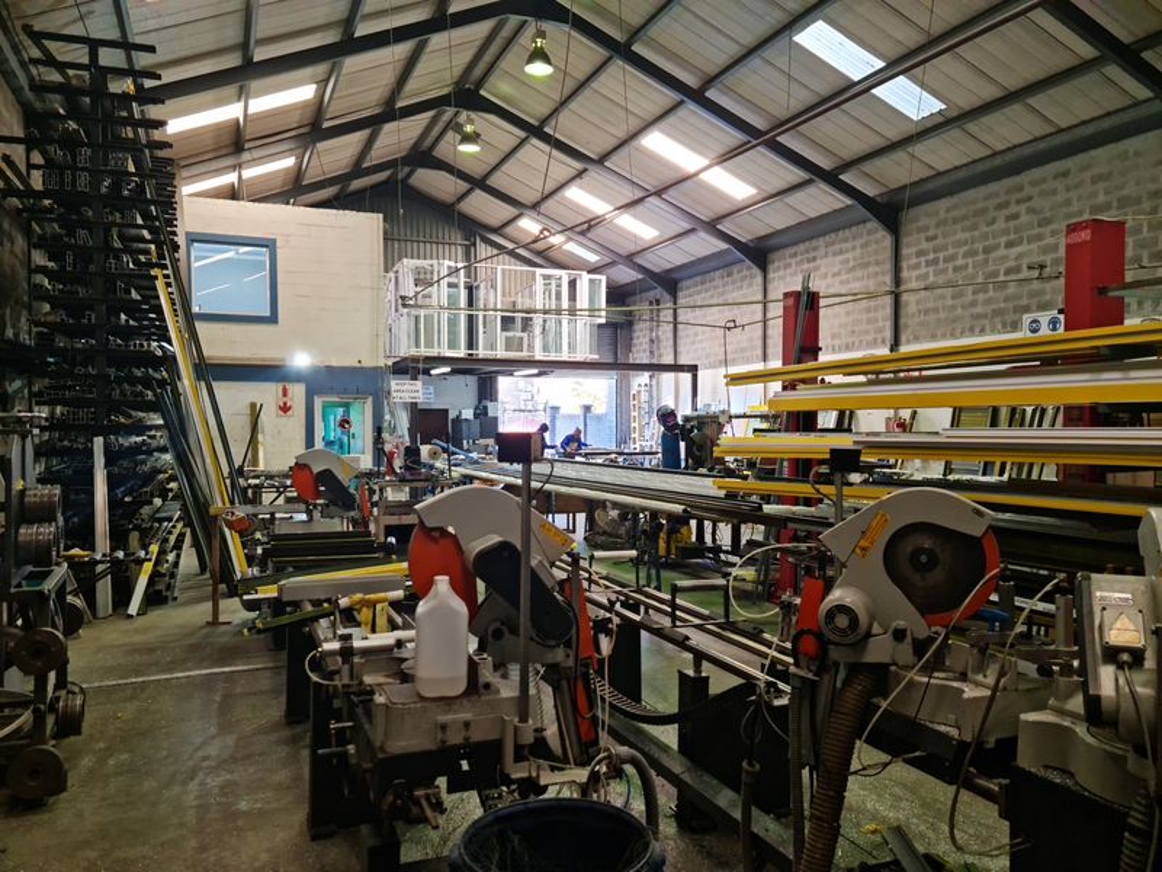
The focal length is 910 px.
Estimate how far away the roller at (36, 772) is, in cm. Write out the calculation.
Opposite edges: (5, 775), (68, 775)
Actual size ≈ 25.7 cm
Size in the image = 68 − 5 = 63 px
Depth = focal length × actual size / size in the image = 910 × 25.7 / 63 = 371.2 cm
